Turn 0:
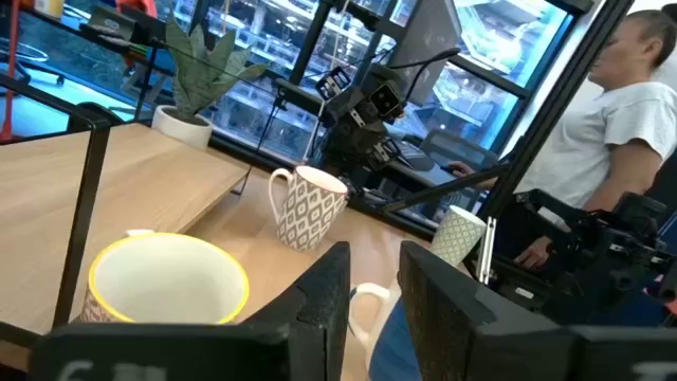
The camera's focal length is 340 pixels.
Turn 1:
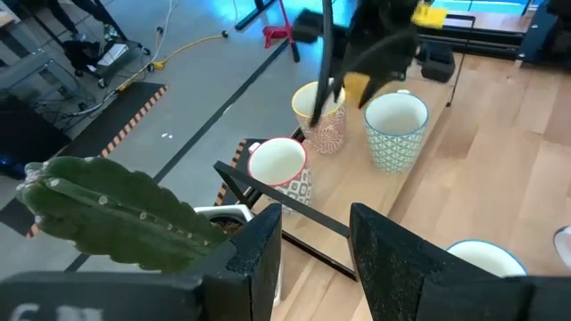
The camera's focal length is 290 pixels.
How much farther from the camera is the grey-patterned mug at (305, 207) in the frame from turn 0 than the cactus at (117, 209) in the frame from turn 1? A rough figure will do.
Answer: 0.28 m
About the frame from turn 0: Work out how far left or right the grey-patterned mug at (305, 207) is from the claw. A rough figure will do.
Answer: 0.06 m left
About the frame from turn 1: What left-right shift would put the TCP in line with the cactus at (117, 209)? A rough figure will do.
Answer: 0.13 m left
